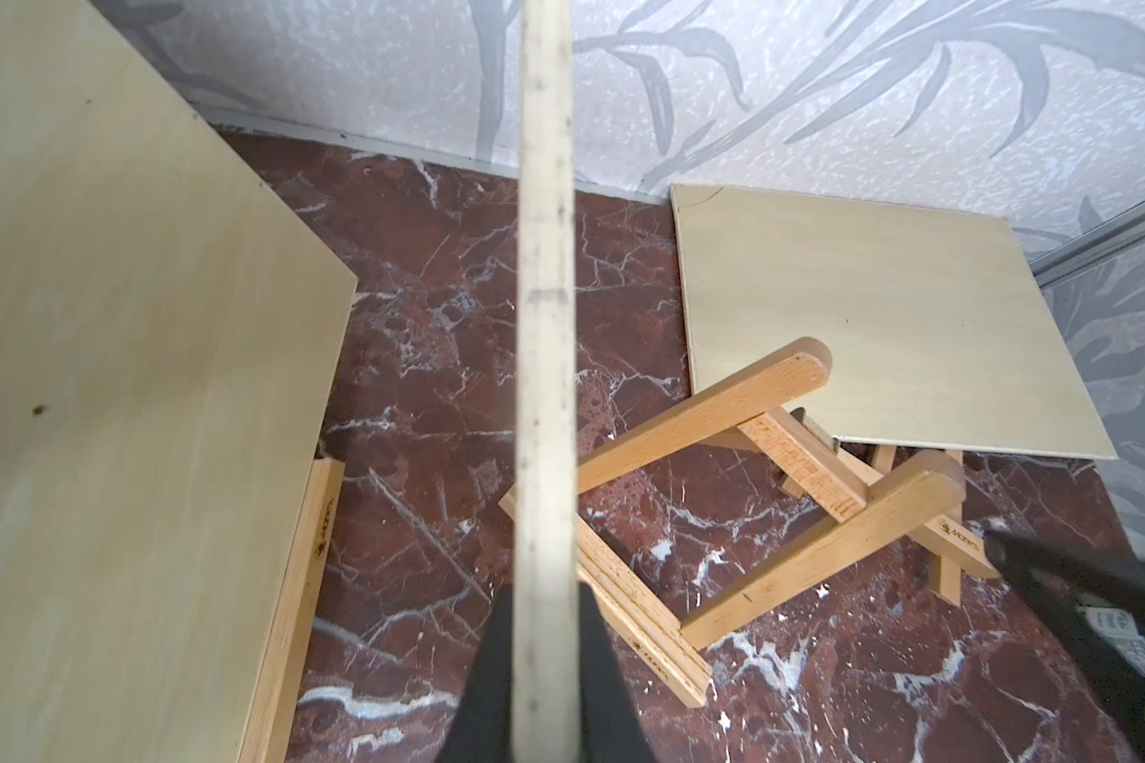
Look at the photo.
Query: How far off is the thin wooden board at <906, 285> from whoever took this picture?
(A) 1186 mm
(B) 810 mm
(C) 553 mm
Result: (C) 553 mm
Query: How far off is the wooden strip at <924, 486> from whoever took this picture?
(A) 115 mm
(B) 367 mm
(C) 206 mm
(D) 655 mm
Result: (C) 206 mm
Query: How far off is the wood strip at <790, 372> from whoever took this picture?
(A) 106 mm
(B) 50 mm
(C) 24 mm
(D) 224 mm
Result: (D) 224 mm
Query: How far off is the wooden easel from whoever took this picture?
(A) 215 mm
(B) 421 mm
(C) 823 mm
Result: (A) 215 mm
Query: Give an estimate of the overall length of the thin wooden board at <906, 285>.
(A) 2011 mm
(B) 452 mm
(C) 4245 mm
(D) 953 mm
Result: (B) 452 mm
